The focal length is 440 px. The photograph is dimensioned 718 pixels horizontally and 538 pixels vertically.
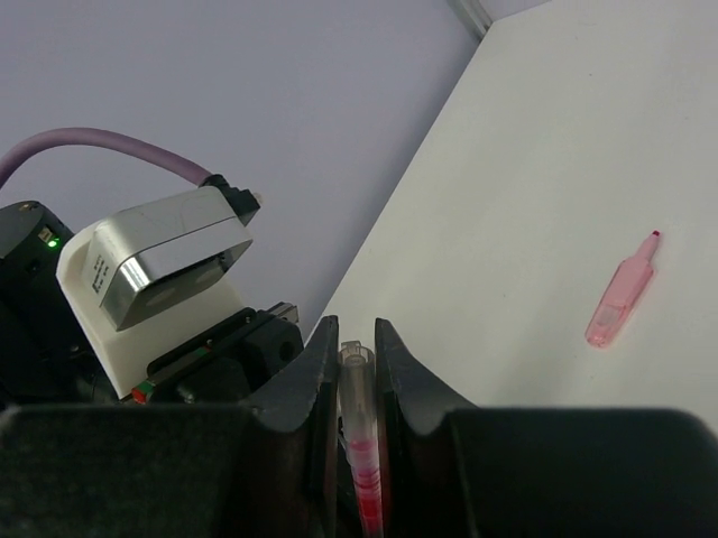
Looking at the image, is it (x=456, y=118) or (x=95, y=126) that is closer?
(x=95, y=126)

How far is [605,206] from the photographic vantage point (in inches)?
17.46

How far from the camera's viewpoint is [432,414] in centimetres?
7.3

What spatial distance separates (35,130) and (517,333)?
1.901 feet

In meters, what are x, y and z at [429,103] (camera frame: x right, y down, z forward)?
(0.119, -0.310, 0.797)

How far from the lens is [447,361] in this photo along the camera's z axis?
0.489 m

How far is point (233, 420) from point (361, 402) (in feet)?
0.292

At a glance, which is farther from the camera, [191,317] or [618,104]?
[618,104]

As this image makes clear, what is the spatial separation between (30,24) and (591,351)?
67.0 cm

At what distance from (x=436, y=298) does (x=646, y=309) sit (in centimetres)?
23.4

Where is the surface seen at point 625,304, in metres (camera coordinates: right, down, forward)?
(0.223, 0.026, 0.372)

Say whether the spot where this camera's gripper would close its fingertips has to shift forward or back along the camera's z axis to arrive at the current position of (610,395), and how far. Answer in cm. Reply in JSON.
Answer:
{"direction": "forward", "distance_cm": 20.4}

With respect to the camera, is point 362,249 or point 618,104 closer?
point 618,104

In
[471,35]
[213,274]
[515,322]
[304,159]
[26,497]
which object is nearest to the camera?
[26,497]

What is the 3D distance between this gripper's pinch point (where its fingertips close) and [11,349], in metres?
0.151

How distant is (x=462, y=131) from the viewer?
690mm

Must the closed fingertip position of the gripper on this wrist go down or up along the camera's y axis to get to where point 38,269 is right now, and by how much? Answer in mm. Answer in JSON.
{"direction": "up", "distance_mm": 21}

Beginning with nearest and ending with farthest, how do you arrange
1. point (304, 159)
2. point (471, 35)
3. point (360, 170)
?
point (304, 159), point (360, 170), point (471, 35)

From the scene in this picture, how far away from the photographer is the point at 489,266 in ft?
1.681

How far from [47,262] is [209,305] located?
0.077m

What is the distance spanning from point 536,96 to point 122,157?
55.5 centimetres

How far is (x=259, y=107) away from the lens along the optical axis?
632 millimetres

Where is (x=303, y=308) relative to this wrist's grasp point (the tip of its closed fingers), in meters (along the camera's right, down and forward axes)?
(-0.098, 0.039, 0.584)

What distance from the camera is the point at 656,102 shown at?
0.462m

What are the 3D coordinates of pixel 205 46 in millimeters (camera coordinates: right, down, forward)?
(-209, -302, 578)

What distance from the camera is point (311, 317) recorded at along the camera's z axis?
744 millimetres

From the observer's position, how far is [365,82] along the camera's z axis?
0.718 meters
